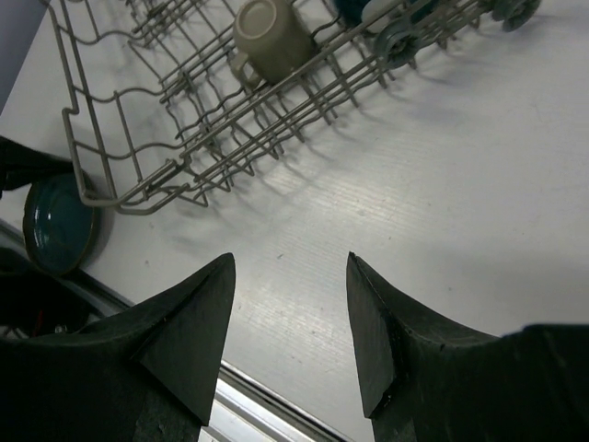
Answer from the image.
Which way — left or right — should the gripper slide to line up with the dish rack near [222, 126]? left
If the robot picked up the dish rack near [222, 126], which horizontal direction would it need to carry it to reach the dark teal dish near [60, 226]? left
If the dark teal dish near [60, 226] were slid to the dish rack near [222, 126], which way would it move in the image, down or up? up
